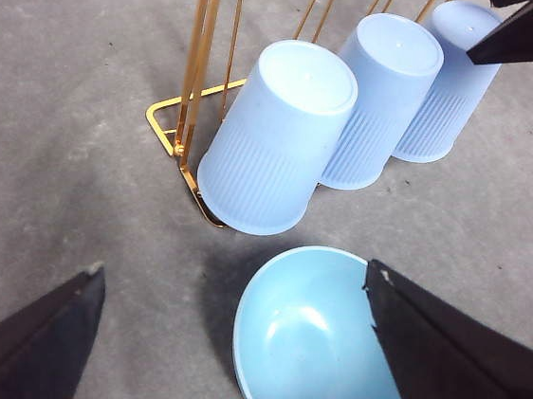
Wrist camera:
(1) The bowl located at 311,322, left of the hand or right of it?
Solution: My answer: right.
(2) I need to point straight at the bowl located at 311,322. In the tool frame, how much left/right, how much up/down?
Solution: Move 51 mm right and 134 mm down.
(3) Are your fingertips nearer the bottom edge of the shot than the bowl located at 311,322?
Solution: No.
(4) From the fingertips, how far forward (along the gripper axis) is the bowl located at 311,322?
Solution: About 141 mm.
